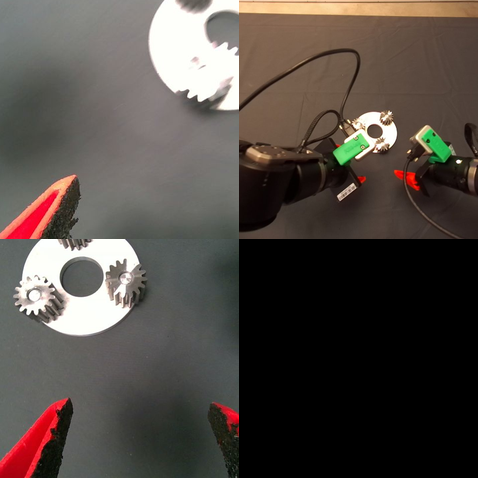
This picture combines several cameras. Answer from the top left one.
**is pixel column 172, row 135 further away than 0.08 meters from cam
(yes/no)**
yes

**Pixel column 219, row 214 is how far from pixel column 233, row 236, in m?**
Around 0.019 meters.

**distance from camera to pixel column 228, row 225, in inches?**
Close to 6.3 inches.

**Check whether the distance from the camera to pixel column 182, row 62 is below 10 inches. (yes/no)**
yes

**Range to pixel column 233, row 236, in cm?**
Close to 15.8 centimeters.

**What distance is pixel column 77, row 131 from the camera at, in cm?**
The camera is 20.8 centimeters from pixel column 77, row 131.

